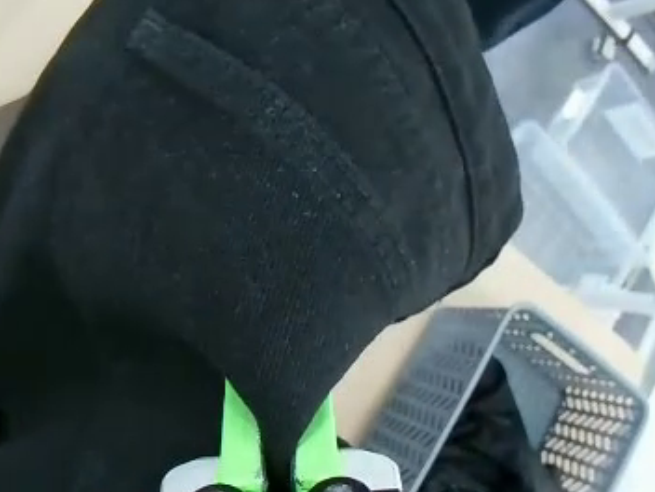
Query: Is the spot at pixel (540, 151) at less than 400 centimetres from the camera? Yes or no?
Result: Yes.
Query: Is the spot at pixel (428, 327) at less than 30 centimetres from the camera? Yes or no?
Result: No.
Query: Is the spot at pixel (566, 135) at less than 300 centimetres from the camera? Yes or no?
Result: Yes.
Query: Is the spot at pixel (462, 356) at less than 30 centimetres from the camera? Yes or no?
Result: No.
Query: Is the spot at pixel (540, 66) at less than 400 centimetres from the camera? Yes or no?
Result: Yes.
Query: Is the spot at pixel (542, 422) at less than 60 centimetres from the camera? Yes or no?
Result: No.
